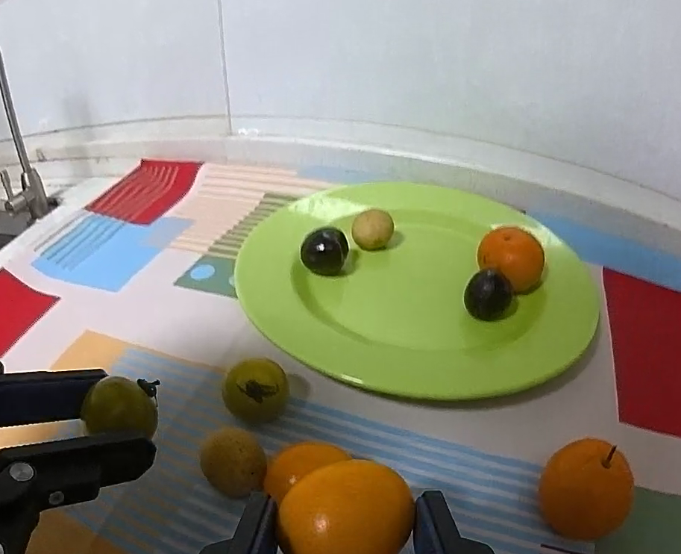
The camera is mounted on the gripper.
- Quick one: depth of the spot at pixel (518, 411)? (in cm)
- 20.0 cm
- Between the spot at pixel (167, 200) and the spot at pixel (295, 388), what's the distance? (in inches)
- 10.3 in
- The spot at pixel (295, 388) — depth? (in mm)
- 214 mm
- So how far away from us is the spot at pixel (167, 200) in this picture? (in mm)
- 398 mm
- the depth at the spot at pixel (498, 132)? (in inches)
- 13.3 in
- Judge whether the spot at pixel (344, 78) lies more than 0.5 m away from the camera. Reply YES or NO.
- NO
